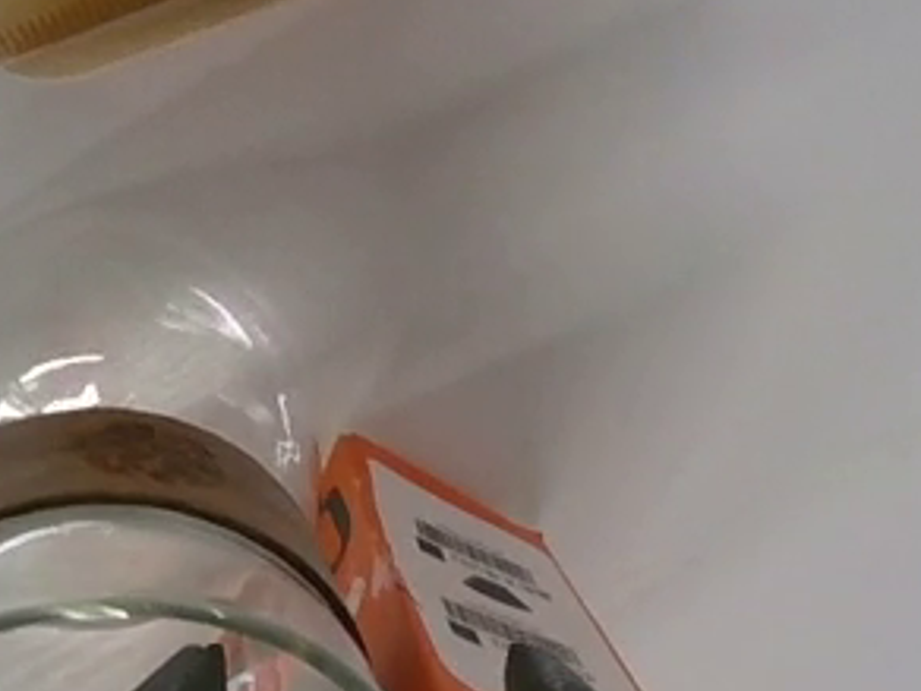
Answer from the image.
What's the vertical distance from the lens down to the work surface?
~24.2 cm

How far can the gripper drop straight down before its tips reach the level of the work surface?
~11.7 cm

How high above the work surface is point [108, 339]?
~0.0 cm

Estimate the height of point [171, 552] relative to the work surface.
~10.7 cm

